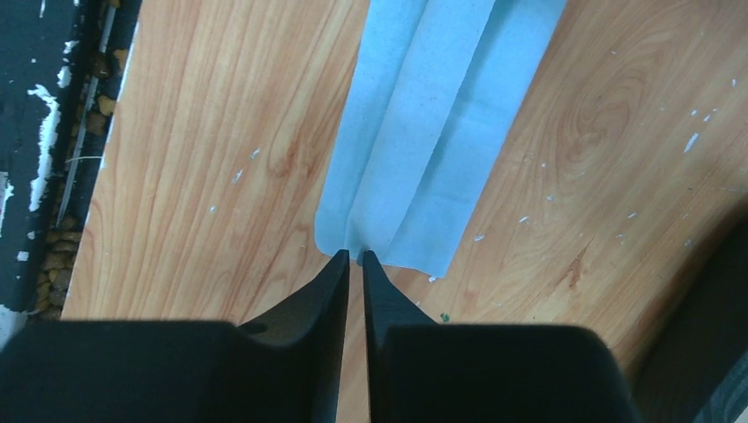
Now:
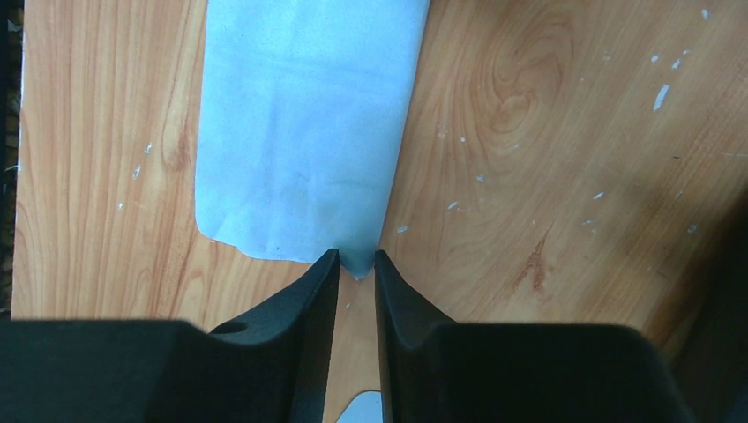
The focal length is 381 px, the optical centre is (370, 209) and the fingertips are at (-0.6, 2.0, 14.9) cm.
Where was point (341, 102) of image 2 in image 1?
[454, 128]
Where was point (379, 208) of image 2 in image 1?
[463, 219]
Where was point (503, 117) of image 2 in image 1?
[578, 149]
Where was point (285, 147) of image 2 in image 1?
[397, 163]
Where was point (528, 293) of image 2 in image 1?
[564, 291]
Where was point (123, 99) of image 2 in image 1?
[237, 102]
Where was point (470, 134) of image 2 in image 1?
[550, 161]
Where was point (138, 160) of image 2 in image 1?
[240, 165]
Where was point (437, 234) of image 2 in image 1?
[505, 243]
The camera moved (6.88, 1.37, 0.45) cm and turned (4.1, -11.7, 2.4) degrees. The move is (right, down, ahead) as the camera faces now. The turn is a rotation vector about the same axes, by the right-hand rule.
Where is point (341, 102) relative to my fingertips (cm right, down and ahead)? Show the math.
Same point in image 1: (454, 128)
Lens distortion: small
Corrected for the turn = (454, 128) rotated by (-4.1, 11.7, -2.4) degrees = (536, 146)
Parallax in x = 536 - 341 = 195 px
Pixels from centre = 536 - 370 = 166 px
Depth = (focal length × move right - pixels from centre × move ahead) / parallax = (381 × 6.88 - 166 × 0.45) / 195 = (2621.28 - 74.7) / 195 = 2546.58 / 195 = 13.1 cm
Right of the camera = (x - centre x) × depth / focal length = (341 - 370) × 13.1 / 381 = -1.0 cm
Down from the camera = (y - centre y) × depth / focal length = (102 - 209) × 13.1 / 381 = -3.7 cm
Offset = (right, down, depth) - fingertips = (-1.0, -3.7, 13.1) - (-0.6, 2.0, 14.9) = (-0.4, -5.7, -1.8) cm
Is that point where the fingertips would close? no
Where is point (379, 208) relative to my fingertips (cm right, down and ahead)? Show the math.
Same point in image 1: (463, 219)
Lens distortion: small
Corrected for the turn = (463, 219) rotated by (-4.1, 11.7, -2.4) degrees = (553, 242)
Parallax in x = 553 - 379 = 174 px
Pixels from centre = 553 - 370 = 183 px
Depth = (focal length × move right - pixels from centre × move ahead) / parallax = (381 × 6.88 - 183 × 0.45) / 174 = (2621.28 - 82.35) / 174 = 2538.93 / 174 = 14.6 cm
Right of the camera = (x - centre x) × depth / focal length = (379 - 370) × 14.6 / 381 = 0.3 cm
Down from the camera = (y - centre y) × depth / focal length = (208 - 209) × 14.6 / 381 = 0.0 cm
Offset = (right, down, depth) - fingertips = (0.3, 0.0, 14.6) - (-0.6, 2.0, 14.9) = (0.9, -2.0, -0.3) cm
Is that point where the fingertips would close? maybe
